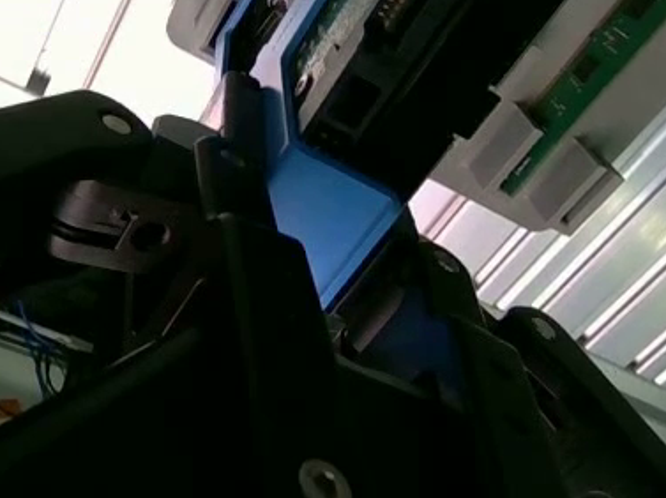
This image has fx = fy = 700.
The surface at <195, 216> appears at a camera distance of 10.7 centimeters.
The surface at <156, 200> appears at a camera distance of 10.5 centimeters.
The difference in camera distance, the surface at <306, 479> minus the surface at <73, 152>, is -2.8 centimeters.
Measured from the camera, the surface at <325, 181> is 12.6 centimeters away.
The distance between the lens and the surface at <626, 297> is 39.4 centimeters.
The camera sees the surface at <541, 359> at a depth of 12.2 centimeters.
